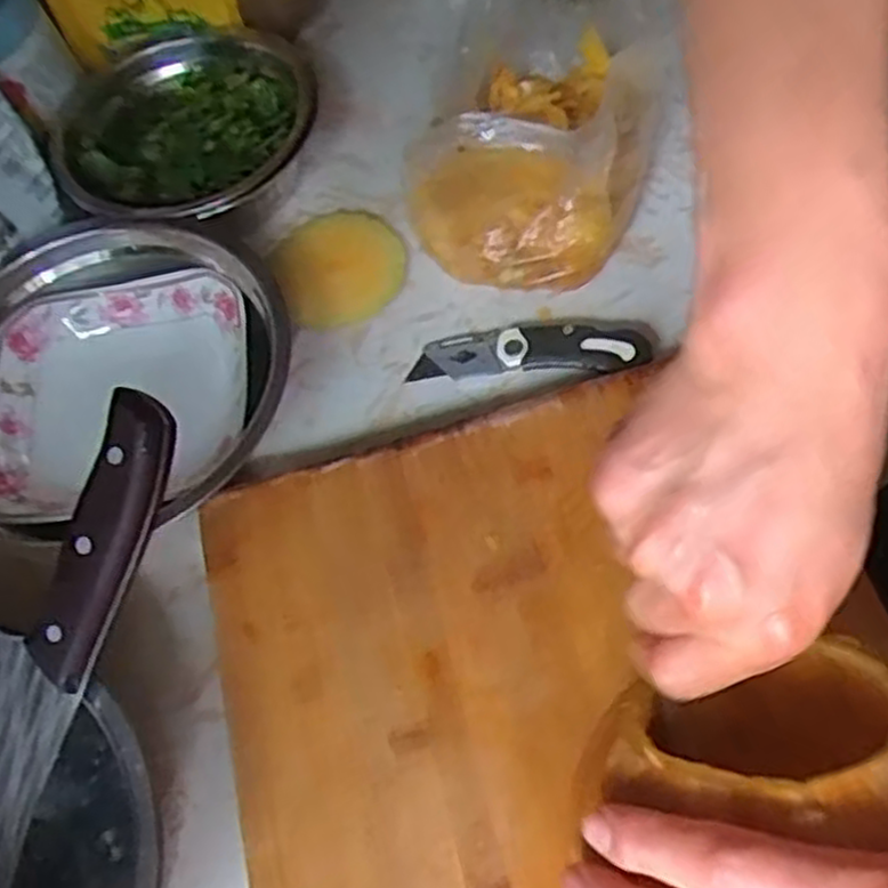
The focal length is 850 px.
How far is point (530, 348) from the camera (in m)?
0.494
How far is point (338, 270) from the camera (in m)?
0.543
